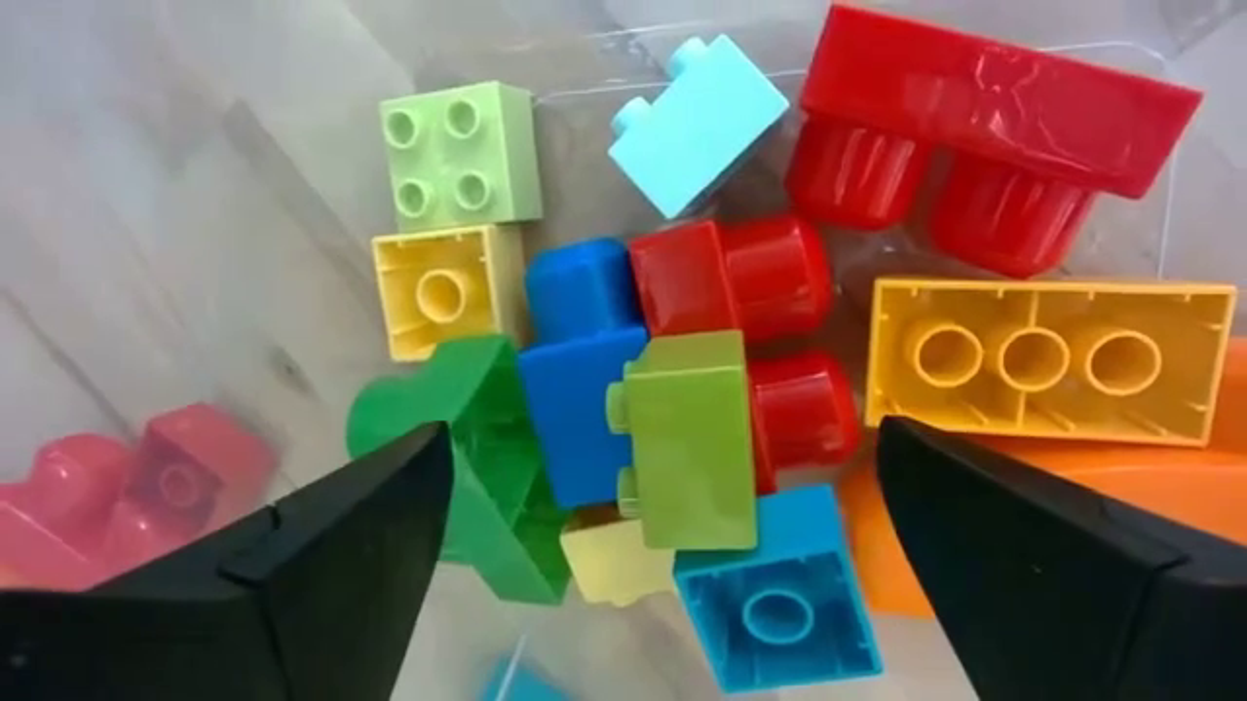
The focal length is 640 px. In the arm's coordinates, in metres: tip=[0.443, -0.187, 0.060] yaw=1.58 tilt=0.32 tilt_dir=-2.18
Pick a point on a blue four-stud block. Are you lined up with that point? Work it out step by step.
Blue four-stud block: pixel (577, 281)
Where the gripper would land: (681, 458)
Error right in the picture ~ -0.029 m
Error up in the picture ~ 0.028 m
Picture right, in the arm's axes = (cos(yaw), sin(yaw)) = (cos(1.58), sin(1.58)) = (-0.009, 1.000)
Picture up, in the arm's axes = (-sin(yaw), cos(yaw)) = (-1.000, -0.009)
Move = error right * picture right + error up * picture up = -0.029 * (-0.009, 1.000) + 0.028 * (-1.000, -0.009) = (-0.028, -0.029) m
Target = tip + move = (0.443, -0.187) + (-0.028, -0.029) = (0.415, -0.216) m
Length of the move = sqrt((-0.028)**2 + (-0.029)**2) = 0.040 m
Lined up (within 0.02 m)? 0.040 >= 0.02, so no
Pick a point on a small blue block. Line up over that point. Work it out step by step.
Small blue block: pixel (772, 596)
Where the gripper would land: (681, 458)
Error right in the picture ~ 0.017 m
Error up in the picture ~ -0.031 m
Picture right, in the arm's axes = (cos(yaw), sin(yaw)) = (cos(1.58), sin(1.58)) = (-0.009, 1.000)
Picture up, in the arm's axes = (-sin(yaw), cos(yaw)) = (-1.000, -0.009)
Move = error right * picture right + error up * picture up = 0.017 * (-0.009, 1.000) + (-0.031) * (-1.000, -0.009) = (0.031, 0.017) m
Target = tip + move = (0.443, -0.187) + (0.031, 0.017) = (0.474, -0.170) m
Length of the move = sqrt(0.031**2 + 0.017**2) = 0.035 m
Lined up to begin with (within 0.02 m)? 0.035 >= 0.02, so no
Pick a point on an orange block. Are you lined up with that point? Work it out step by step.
Orange block: pixel (1183, 483)
Where the gripper would land: (681, 458)
Error right in the picture ~ 0.091 m
Error up in the picture ~ -0.009 m
Picture right, in the arm's axes = (cos(yaw), sin(yaw)) = (cos(1.58), sin(1.58)) = (-0.009, 1.000)
Picture up, in the arm's axes = (-sin(yaw), cos(yaw)) = (-1.000, -0.009)
Move = error right * picture right + error up * picture up = 0.091 * (-0.009, 1.000) + (-0.009) * (-1.000, -0.009) = (0.008, 0.091) m
Target = tip + move = (0.443, -0.187) + (0.008, 0.091) = (0.451, -0.096) m
Length of the move = sqrt(0.008**2 + 0.091**2) = 0.091 m
Lined up (within 0.02 m)? 0.091 >= 0.02, so no
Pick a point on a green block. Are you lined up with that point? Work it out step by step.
Green block: pixel (460, 143)
Where the gripper would land: (681, 458)
Error right in the picture ~ -0.058 m
Error up in the picture ~ 0.060 m
Picture right, in the arm's axes = (cos(yaw), sin(yaw)) = (cos(1.58), sin(1.58)) = (-0.009, 1.000)
Picture up, in the arm's axes = (-sin(yaw), cos(yaw)) = (-1.000, -0.009)
Move = error right * picture right + error up * picture up = -0.058 * (-0.009, 1.000) + 0.060 * (-1.000, -0.009) = (-0.059, -0.059) m
Target = tip + move = (0.443, -0.187) + (-0.059, -0.059) = (0.384, -0.246) m
Length of the move = sqrt((-0.059)**2 + (-0.059)**2) = 0.083 m
Lined up (within 0.02 m)? 0.083 >= 0.02, so no
